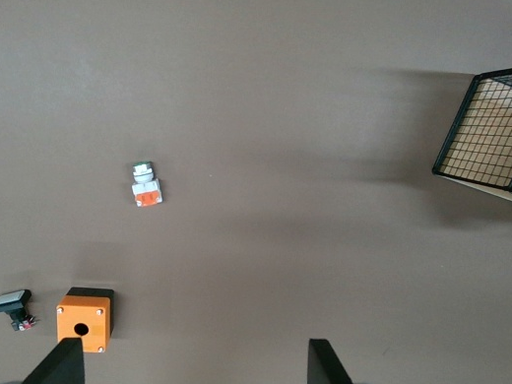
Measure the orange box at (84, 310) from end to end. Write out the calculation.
Actual size ≈ 9.9 cm
Edge pixels: (84, 288), (84, 352)
Size in the image = 352 - 288 = 64 px
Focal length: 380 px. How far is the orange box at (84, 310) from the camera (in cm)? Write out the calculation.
Depth = focal length * actual size / size in the image = 380 * 9.9 / 64 = 58.8 cm
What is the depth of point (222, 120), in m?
0.566
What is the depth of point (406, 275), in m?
0.650
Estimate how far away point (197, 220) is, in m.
0.602
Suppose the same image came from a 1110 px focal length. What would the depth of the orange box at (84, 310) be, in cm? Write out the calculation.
Depth = focal length * actual size / size in the image = 1110 * 9.9 / 64 = 171.7 cm
